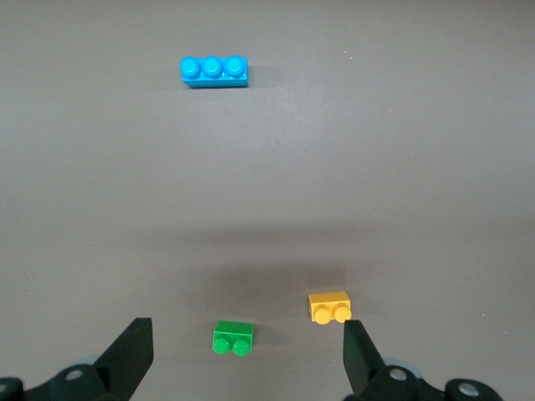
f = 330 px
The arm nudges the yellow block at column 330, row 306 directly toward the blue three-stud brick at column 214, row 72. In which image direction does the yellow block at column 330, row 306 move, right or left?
left
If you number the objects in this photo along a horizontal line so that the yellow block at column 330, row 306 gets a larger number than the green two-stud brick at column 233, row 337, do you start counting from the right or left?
left
